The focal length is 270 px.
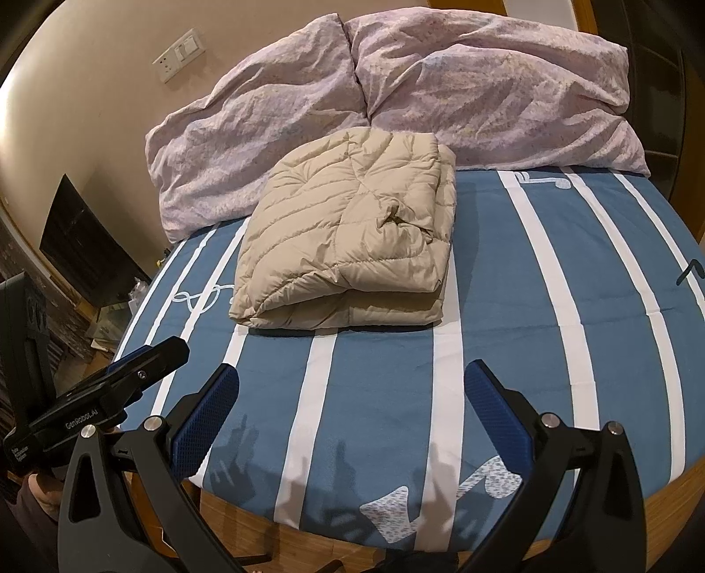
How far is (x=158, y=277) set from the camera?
0.576m

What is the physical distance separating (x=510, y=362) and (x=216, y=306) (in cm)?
41.1

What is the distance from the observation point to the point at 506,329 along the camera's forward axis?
0.226 meters

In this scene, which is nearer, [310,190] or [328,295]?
[328,295]

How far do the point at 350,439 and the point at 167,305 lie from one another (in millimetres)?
463

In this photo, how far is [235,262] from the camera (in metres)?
0.464

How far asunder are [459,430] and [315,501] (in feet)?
0.455

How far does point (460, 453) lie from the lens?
17.4cm

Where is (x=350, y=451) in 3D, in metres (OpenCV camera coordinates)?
(0.000, 0.144, 0.205)

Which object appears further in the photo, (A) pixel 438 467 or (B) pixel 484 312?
(B) pixel 484 312

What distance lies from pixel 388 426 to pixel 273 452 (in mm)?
116

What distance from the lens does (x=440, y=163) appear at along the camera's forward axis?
306 mm

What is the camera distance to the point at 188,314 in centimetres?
41.6

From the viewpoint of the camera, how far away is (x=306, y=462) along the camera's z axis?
0.684 ft

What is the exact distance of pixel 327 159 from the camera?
356mm

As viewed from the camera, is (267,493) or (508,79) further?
(508,79)

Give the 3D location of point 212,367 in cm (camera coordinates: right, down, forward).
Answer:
(-18.6, 10.9, 32.0)
